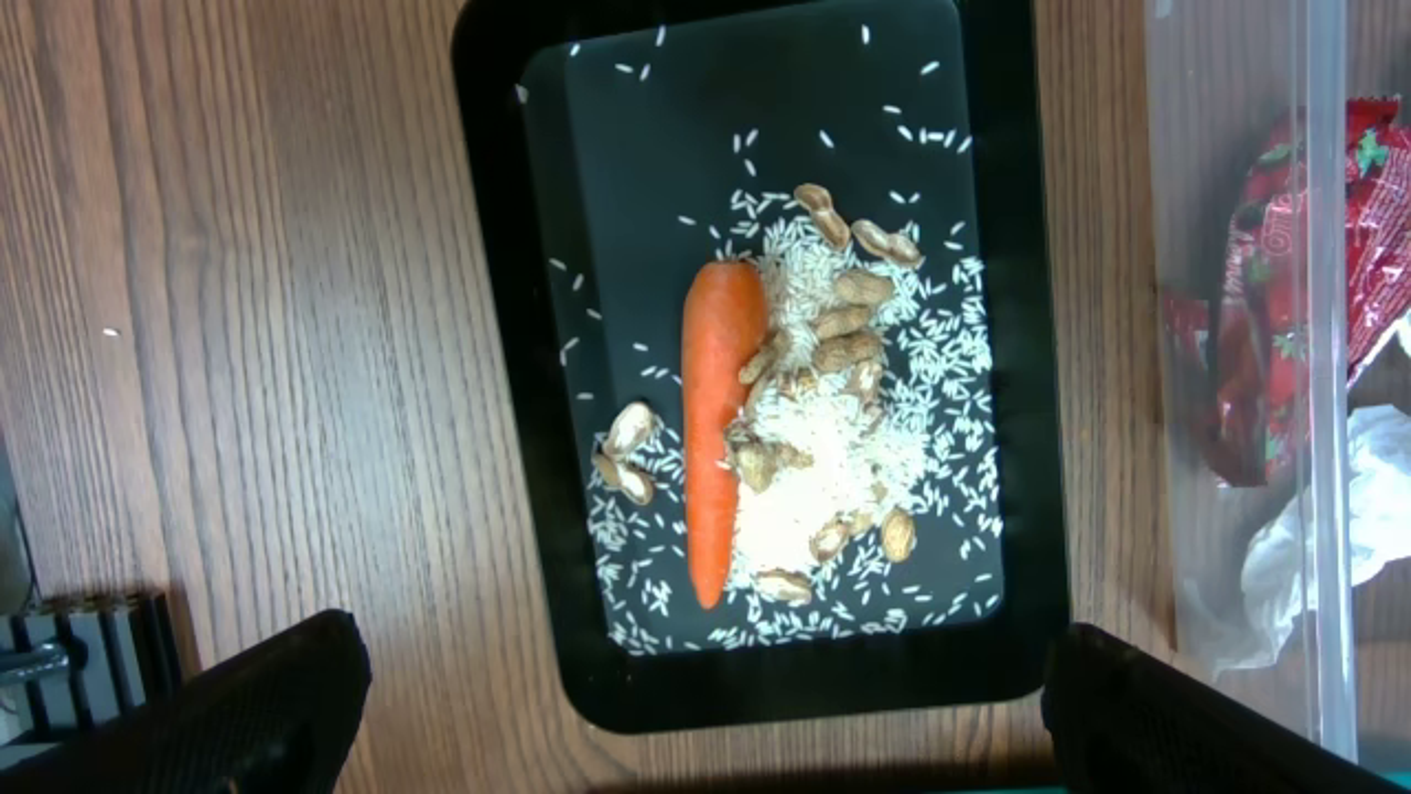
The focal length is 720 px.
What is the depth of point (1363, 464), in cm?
26.3
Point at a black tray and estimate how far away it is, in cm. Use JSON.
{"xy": [973, 662], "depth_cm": 28.9}
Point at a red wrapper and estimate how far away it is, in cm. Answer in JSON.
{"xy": [1246, 356], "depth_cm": 23.8}
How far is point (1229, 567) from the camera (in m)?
0.287
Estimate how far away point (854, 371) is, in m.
0.263
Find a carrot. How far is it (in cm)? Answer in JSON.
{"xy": [728, 307], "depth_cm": 25.4}
